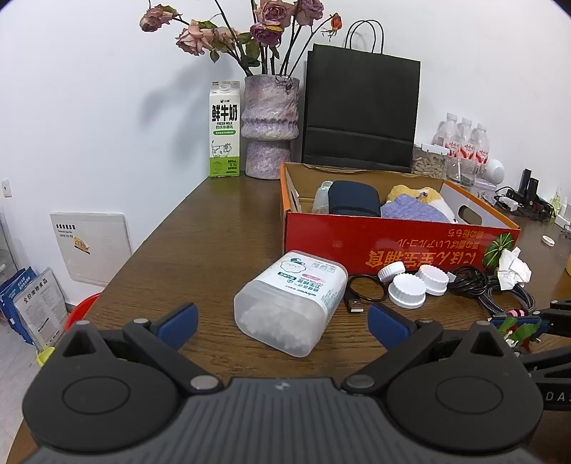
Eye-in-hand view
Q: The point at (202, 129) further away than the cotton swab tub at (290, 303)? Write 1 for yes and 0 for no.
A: 1
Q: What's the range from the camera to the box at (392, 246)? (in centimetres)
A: about 26.0 cm
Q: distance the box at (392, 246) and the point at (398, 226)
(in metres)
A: about 0.024 m
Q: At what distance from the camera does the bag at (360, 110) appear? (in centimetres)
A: about 52.4 cm
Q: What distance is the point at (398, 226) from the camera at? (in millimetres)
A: about 248 mm
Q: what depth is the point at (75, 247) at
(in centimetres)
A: about 84.1 cm
